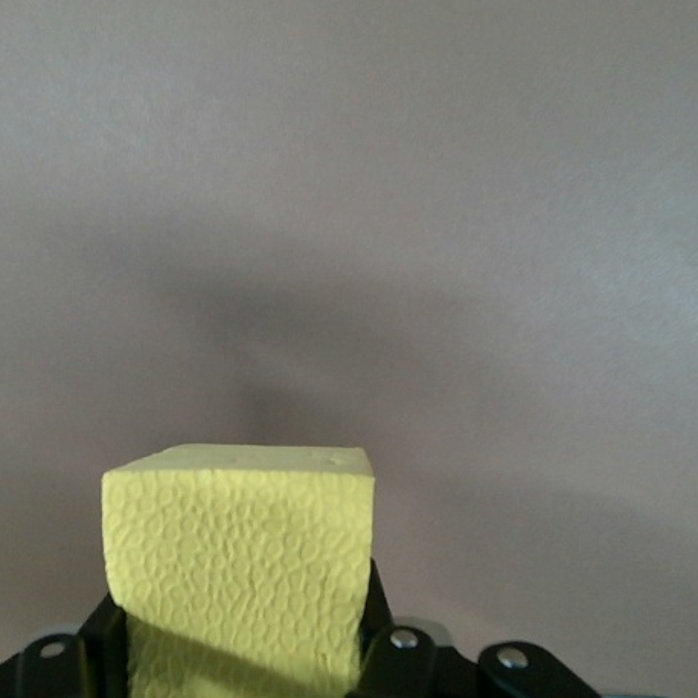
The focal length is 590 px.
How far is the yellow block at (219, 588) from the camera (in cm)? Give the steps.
True size ≈ 5.5 cm
Opposite edges: (110, 588), (366, 588)
Size in the image = 366 - 110 = 256 px
Depth = focal length × true size / size in the image = 590 × 5.5 / 256 = 12.7 cm
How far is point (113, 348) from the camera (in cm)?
33.0
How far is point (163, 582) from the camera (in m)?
0.124
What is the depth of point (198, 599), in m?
0.123
